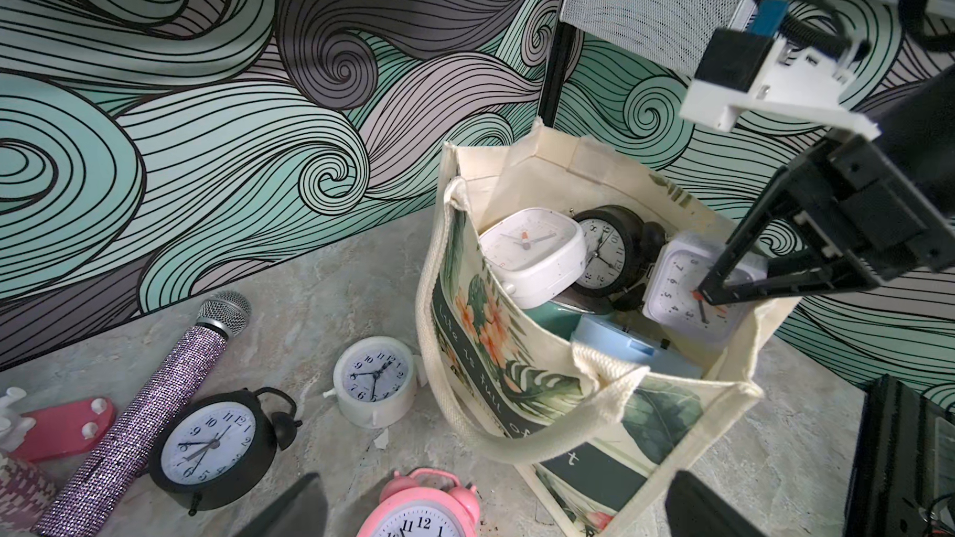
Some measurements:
If the pale square alarm clock at (678, 281) were turned to face away from the black bell clock at (213, 445), which way would it face in the image, right or left? Format: JSON
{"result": "right"}
Suppose a bug flipped the camera feed horizontally. Would the white square clock at (532, 255) then show up to the left or right of the pale square alarm clock at (678, 281)? Format: JSON
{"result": "right"}
From the camera's angle, does the white square clock at (532, 255) head right if it's pushed at the black bell clock at (213, 445)? Format: JSON
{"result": "no"}
Would a leftward sideways sweep of the gripper, in the camera's view, be the direction that could clip the small white round clock at (376, 382)? Format: JSON
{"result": "yes"}
To check whether a tray fits between them, you run a ruler from the glittery microphone toward the small white round clock at (376, 382). Which way in the picture does it point, right or left? Format: JSON
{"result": "right"}
With a dark bar growing down from the image's top, would the pale square alarm clock at (678, 281) stay uncovered longer than the glittery microphone? Format: JSON
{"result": "no"}
